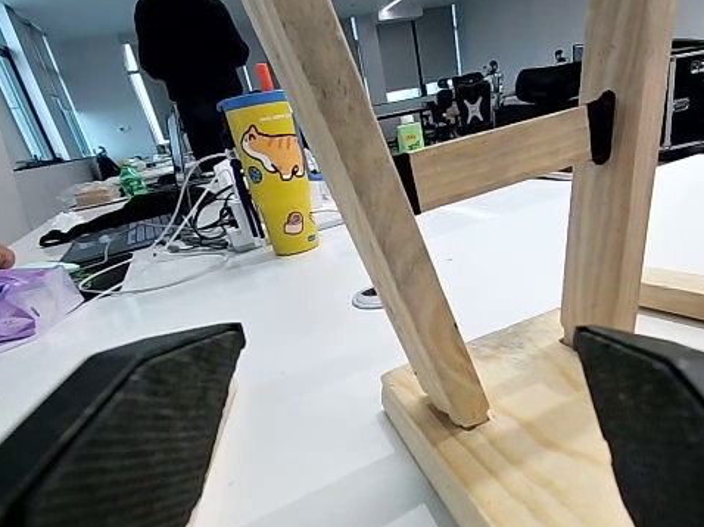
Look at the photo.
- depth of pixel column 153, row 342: 7.7 cm
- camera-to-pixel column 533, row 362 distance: 22.7 cm
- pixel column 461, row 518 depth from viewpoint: 16.4 cm
